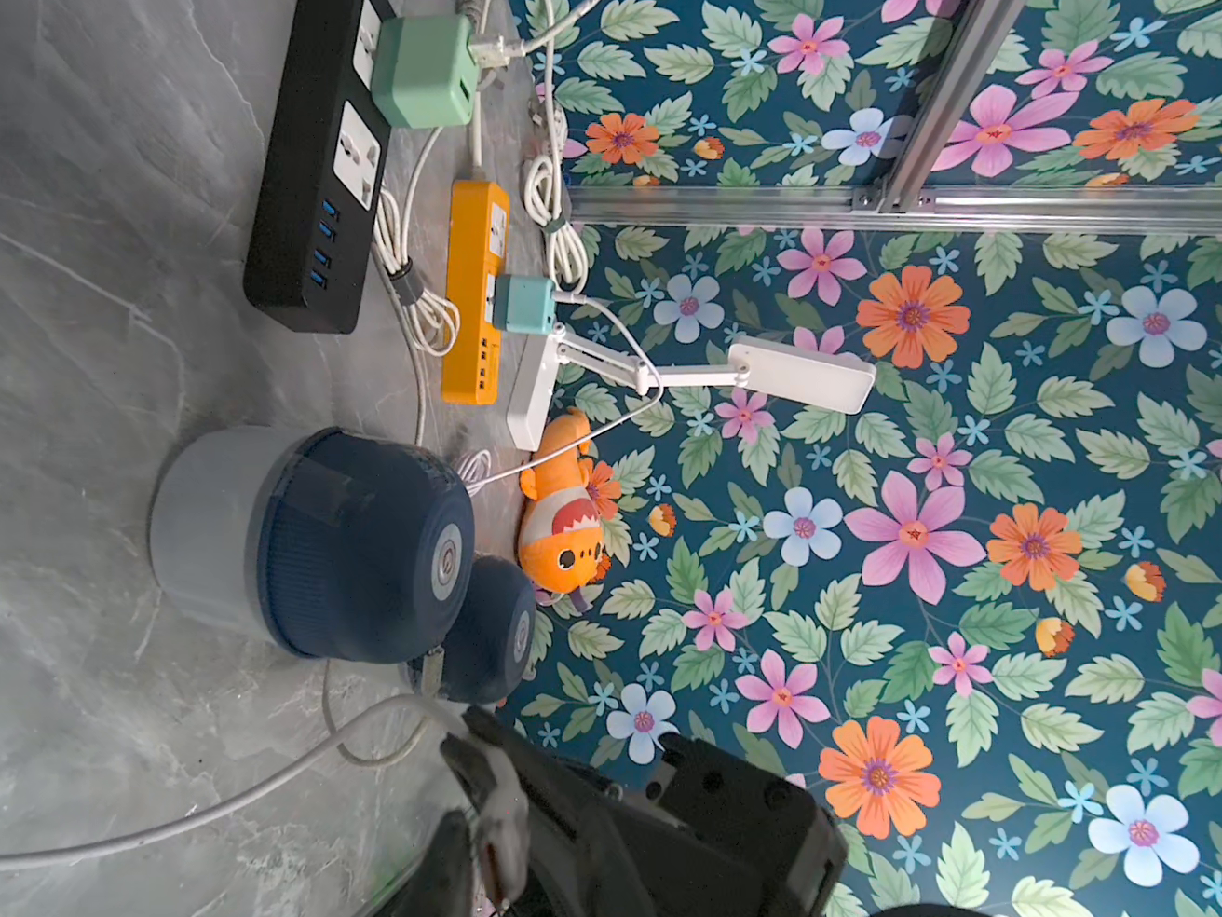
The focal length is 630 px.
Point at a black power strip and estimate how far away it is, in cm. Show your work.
Pixel: (327, 142)
Edges: (270, 136), (385, 158)
Apparent span = √((385 − 270)² + (158 − 136)²) = 117 px
Physical span ≈ 5.5 cm
Depth = focal length × physical span ÷ apparent span = 630 × 5.5 ÷ 117 = 29.6 cm
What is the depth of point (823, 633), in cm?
75.4
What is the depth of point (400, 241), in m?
0.38
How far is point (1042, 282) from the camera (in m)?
0.73
